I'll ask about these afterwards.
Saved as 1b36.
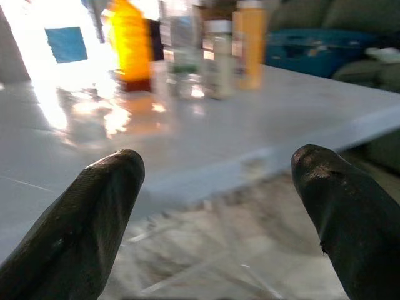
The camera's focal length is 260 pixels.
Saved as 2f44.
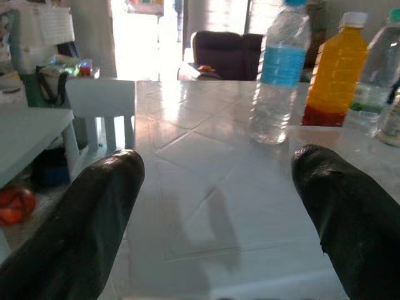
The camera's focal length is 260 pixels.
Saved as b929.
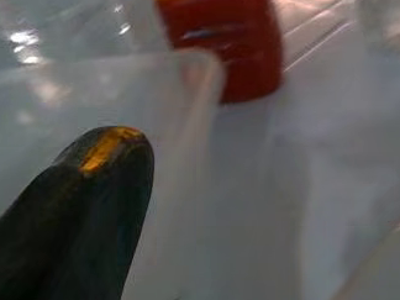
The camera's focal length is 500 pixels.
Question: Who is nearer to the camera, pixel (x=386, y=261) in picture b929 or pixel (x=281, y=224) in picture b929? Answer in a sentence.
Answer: Checking pixel (x=386, y=261) in picture b929 against pixel (x=281, y=224) in picture b929, the one with less depth is pixel (x=386, y=261) in picture b929.

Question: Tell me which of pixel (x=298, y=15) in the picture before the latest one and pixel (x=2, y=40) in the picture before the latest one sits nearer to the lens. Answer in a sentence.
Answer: Checking pixel (x=298, y=15) in the picture before the latest one against pixel (x=2, y=40) in the picture before the latest one, the one with less depth is pixel (x=298, y=15) in the picture before the latest one.

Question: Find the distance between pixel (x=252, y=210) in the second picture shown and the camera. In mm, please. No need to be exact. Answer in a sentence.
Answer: The range from the camera to pixel (x=252, y=210) in the second picture shown is 265 mm.

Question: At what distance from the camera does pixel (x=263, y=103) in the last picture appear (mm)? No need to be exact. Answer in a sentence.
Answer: In camera coordinates, pixel (x=263, y=103) in the last picture has a depth of 239 mm.

